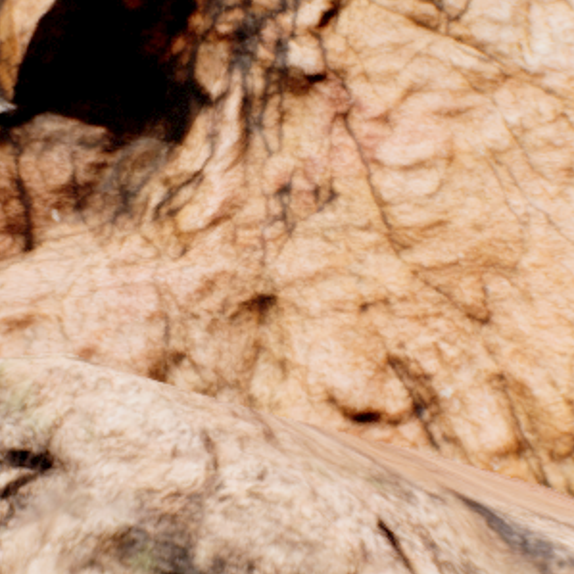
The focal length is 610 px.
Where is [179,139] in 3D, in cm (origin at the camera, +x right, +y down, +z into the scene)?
(-204, -275, 1147)

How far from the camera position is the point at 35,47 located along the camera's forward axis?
10.4 metres

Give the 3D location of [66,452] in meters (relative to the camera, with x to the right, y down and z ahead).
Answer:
(-1.67, 1.25, 4.51)

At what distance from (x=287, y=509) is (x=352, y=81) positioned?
28.5 ft

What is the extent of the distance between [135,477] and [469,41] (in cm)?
1072

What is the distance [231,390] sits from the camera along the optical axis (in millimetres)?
8191

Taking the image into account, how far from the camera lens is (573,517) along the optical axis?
5299 millimetres

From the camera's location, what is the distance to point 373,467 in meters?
4.70

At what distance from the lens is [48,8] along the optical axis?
10.3m

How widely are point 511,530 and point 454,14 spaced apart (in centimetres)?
1038

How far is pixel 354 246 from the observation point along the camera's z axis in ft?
30.8

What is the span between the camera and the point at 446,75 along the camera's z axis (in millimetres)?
11256

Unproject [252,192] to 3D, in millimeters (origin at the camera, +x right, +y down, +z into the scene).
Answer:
(-575, -1488, 9847)

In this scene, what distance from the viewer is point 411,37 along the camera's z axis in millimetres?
11603

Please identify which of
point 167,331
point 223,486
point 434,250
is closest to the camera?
point 223,486

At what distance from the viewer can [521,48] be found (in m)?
11.9

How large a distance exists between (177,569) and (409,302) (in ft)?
19.6

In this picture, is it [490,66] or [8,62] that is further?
[490,66]

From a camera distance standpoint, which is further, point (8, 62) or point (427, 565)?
point (8, 62)

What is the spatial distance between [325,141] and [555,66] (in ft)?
15.9

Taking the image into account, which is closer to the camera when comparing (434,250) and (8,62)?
(434,250)

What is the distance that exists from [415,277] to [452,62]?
473 centimetres

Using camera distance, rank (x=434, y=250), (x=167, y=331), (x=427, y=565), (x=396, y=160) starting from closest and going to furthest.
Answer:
(x=427, y=565)
(x=167, y=331)
(x=434, y=250)
(x=396, y=160)
